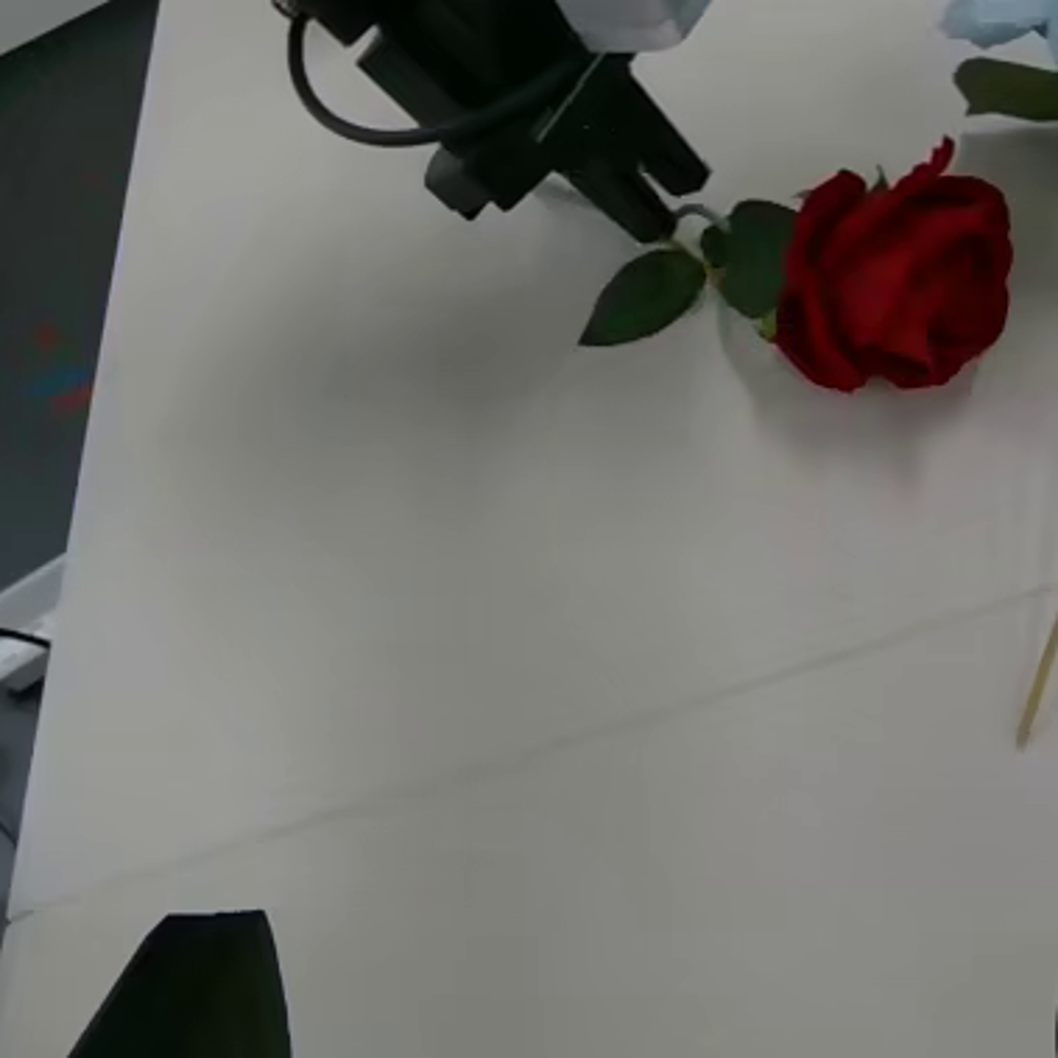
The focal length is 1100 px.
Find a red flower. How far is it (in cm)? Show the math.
Pixel: (925, 274)
Endpoints: (788, 265), (1011, 265)
Apparent size = 1011 - 788 = 223 px
True size ≈ 7.7 cm
Distance = focal length * true size / apparent size = 1100 * 7.7 / 223 = 38.0 cm
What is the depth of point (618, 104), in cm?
39.5
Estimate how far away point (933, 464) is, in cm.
36.8
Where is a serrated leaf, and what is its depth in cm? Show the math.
Pixel: (651, 294)
Endpoints: (580, 340), (696, 262)
Apparent size = sqrt((696 - 580)^2 + (340 - 262)^2) = 140 px
True size ≈ 5.8 cm
Distance = focal length * true size / apparent size = 1100 * 5.8 / 140 = 45.6 cm
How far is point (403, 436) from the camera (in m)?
0.47
